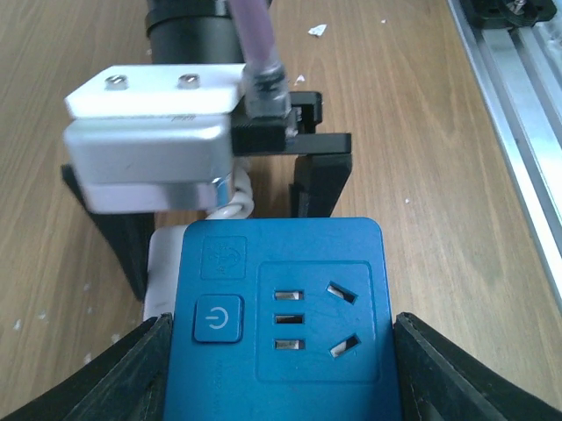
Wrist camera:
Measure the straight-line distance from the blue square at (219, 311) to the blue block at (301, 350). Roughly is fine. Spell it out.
two centimetres
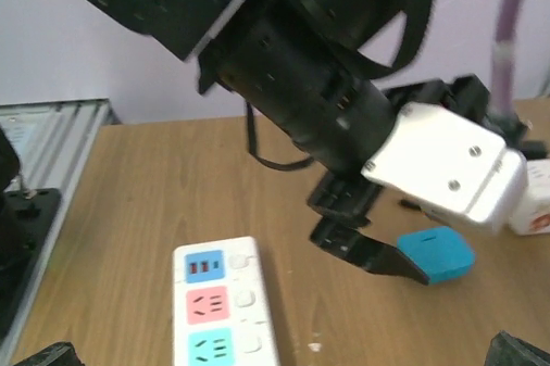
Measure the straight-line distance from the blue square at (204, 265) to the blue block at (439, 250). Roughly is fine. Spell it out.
twenty-two centimetres
